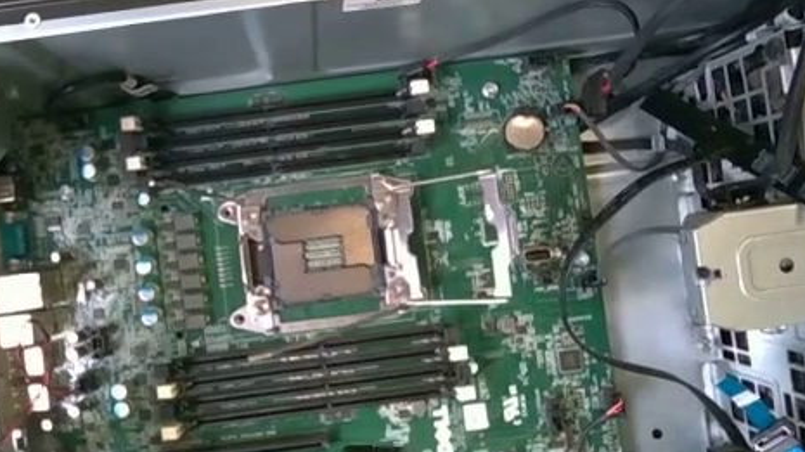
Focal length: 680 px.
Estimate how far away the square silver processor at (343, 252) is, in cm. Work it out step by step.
True size ≈ 8.8 cm
Edges: (241, 264), (410, 245)
Size in pixels = √((410 - 241)² + (264 - 245)²) = 170 px
Depth = focal length · true size / size in pixels = 680 · 8.8 / 170 = 35.2 cm
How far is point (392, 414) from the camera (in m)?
0.355
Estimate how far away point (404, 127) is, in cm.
35.7
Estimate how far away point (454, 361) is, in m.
0.346
